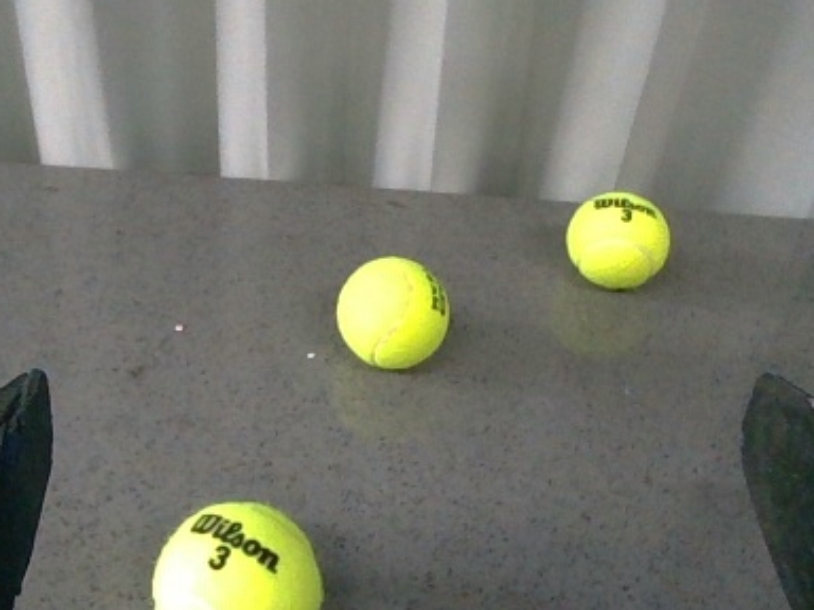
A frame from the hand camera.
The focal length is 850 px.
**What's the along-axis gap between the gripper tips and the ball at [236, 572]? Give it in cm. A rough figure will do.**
14 centimetres

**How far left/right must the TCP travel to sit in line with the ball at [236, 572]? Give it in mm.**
left 38 millimetres

